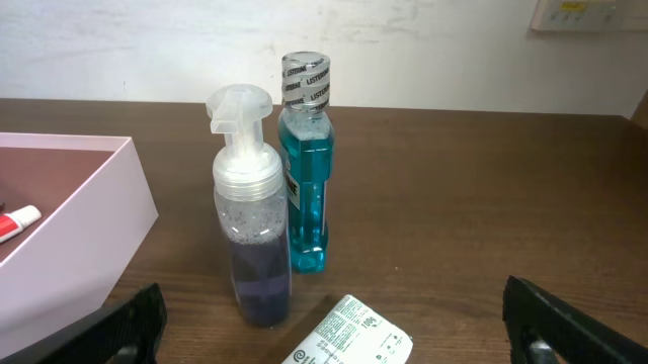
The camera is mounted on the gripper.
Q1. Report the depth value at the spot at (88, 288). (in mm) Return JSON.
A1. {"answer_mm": 239}

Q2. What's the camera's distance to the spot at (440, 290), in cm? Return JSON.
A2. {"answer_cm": 27.6}

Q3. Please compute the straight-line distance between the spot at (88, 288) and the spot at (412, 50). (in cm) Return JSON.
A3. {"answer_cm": 53.8}

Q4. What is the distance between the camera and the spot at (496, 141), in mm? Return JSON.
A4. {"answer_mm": 508}

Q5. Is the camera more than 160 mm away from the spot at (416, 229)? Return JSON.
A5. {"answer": true}

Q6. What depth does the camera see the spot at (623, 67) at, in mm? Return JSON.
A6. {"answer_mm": 562}

